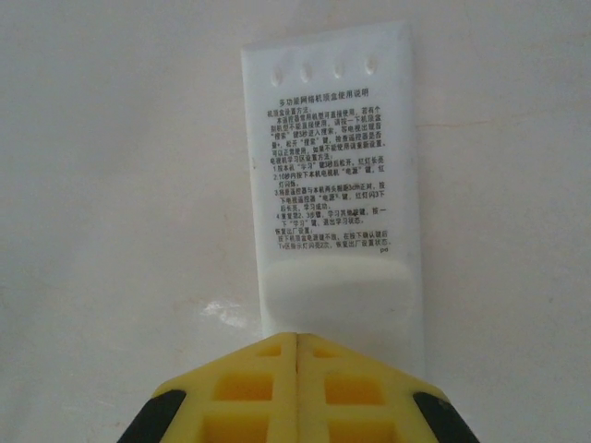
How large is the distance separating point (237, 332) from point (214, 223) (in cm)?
4.0

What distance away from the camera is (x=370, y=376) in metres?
0.069

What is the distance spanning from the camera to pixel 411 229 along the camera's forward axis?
0.097m

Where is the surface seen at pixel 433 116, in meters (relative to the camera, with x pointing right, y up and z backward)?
(0.042, 0.032, -0.109)

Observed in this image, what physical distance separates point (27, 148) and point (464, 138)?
0.523 feet

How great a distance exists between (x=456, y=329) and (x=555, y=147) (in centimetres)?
6.1

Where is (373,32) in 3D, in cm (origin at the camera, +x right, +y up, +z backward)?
(2.1, 5.0, -9.5)

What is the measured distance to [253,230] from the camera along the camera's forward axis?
12.5 centimetres

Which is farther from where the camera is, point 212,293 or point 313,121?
point 212,293

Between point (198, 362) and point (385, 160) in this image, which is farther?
point (198, 362)

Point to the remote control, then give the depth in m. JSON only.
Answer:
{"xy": [328, 175], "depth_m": 0.101}

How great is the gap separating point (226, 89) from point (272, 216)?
0.049 m

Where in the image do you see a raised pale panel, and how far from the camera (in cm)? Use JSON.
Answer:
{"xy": [337, 295], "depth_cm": 10.2}

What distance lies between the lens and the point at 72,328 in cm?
14.5

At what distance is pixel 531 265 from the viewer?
0.352 feet

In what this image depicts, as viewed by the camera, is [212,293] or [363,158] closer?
[363,158]

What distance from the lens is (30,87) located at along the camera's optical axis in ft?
0.453

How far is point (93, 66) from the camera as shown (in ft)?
0.432

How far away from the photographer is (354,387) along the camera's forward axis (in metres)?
0.071
